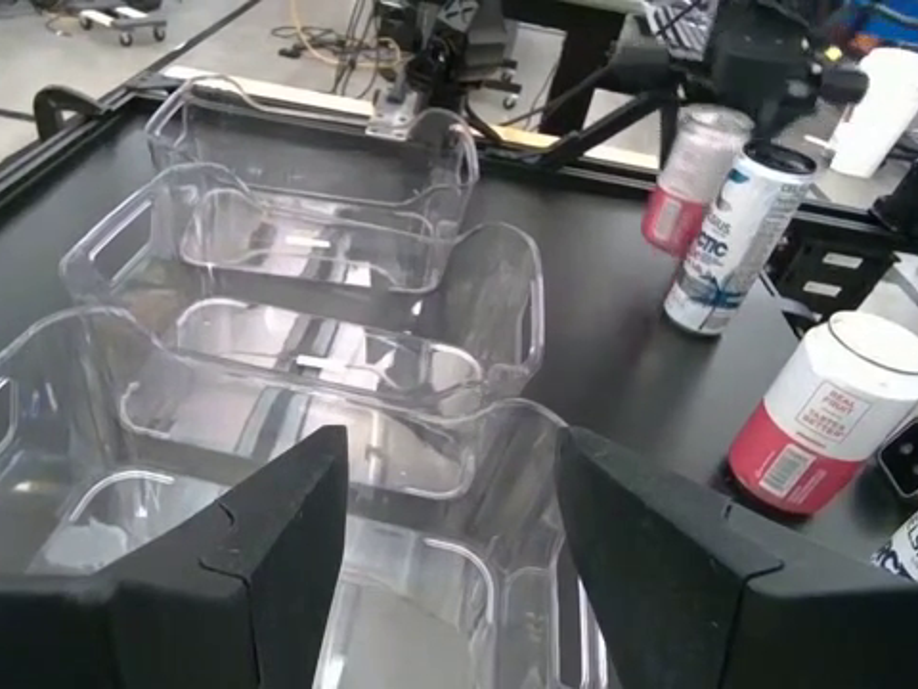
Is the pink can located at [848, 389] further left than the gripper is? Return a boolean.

false

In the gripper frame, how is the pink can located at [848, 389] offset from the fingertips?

right: 0.231 m, down: 0.078 m and forward: 0.209 m

